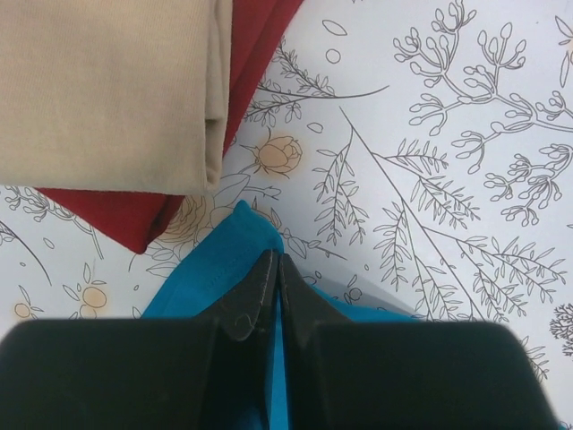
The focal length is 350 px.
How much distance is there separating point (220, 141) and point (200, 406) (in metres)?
0.109

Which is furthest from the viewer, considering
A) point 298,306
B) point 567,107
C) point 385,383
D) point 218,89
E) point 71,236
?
point 71,236

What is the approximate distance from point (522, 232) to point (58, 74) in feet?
0.617

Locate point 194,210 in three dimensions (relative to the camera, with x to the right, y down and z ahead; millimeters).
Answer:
(-40, -4, 165)

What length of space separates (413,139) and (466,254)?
5.7 centimetres

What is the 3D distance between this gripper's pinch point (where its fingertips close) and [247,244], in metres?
0.019

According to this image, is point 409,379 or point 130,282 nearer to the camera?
point 409,379

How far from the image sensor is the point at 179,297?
6.50 inches

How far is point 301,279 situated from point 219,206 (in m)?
0.068

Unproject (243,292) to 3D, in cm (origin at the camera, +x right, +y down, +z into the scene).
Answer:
(-1.0, 2.1, 9.8)

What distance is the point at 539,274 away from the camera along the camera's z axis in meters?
0.155

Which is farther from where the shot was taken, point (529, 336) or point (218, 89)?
point (529, 336)

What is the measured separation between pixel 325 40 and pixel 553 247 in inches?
5.29

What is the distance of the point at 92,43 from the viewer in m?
0.108

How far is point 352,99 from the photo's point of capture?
0.150 metres

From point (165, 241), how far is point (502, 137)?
158 mm

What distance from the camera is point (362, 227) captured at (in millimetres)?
159

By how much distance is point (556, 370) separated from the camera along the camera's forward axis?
16.2cm

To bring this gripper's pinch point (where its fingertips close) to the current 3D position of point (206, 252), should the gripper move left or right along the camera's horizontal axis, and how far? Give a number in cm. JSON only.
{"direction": "left", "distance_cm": 3.2}

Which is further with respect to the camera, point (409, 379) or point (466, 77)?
point (466, 77)

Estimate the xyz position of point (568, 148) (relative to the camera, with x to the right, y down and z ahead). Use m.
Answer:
(0.121, -0.029, 0.146)

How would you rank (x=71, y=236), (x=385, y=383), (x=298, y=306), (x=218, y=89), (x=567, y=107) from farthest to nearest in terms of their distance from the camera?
1. (x=71, y=236)
2. (x=567, y=107)
3. (x=218, y=89)
4. (x=298, y=306)
5. (x=385, y=383)

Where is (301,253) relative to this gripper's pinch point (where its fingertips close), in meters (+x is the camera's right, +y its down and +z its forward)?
(0.011, -0.001, 0.014)

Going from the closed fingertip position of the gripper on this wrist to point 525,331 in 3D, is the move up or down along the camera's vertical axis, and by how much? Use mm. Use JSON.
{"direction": "down", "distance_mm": 34}

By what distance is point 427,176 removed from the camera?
15.3 centimetres

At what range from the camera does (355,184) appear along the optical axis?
0.512 ft

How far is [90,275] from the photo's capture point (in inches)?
6.93
